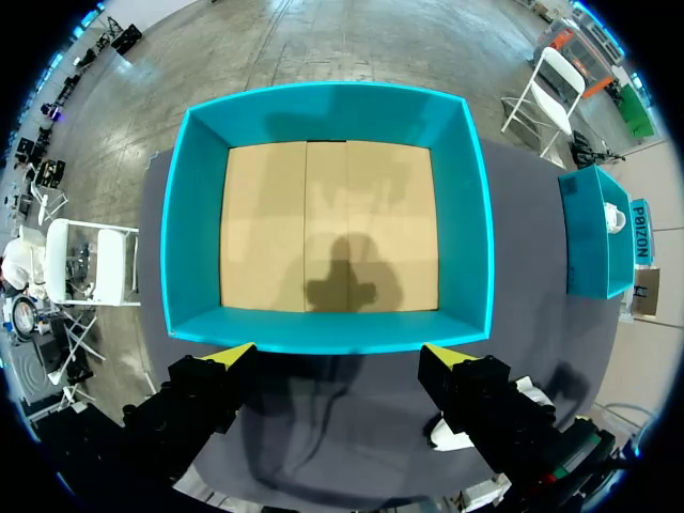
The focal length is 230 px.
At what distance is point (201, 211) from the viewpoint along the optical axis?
27.9 centimetres

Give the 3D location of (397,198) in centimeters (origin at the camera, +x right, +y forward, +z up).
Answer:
(8.9, 33.8, 10.0)

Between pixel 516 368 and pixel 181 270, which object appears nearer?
pixel 181 270

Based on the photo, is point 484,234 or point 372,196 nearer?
point 484,234

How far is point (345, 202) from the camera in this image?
1.109ft

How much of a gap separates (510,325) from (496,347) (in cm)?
5.3

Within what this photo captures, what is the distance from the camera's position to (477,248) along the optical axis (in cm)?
22.9

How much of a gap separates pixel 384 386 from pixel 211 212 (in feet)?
1.329

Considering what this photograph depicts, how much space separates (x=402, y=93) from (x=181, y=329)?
1.258 feet

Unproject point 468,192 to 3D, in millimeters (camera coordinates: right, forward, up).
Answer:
(158, 237, 85)

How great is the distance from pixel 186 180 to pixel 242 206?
0.372 feet

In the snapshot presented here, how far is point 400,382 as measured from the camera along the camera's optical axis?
1.129ft

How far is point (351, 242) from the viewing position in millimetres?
338

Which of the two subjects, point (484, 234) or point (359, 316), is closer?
point (484, 234)

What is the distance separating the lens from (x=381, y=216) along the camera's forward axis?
0.338 m

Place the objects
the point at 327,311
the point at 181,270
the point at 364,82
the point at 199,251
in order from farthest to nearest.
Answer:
1. the point at 327,311
2. the point at 199,251
3. the point at 181,270
4. the point at 364,82

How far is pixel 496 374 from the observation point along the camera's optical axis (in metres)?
0.060

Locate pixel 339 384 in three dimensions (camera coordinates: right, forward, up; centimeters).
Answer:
(-0.1, 34.4, -20.7)

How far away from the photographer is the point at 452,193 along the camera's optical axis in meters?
0.280

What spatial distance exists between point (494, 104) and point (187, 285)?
205.3 cm

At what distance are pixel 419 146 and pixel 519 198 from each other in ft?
0.805

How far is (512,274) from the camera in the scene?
1.133 ft

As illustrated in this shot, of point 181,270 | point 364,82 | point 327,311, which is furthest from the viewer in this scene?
point 327,311
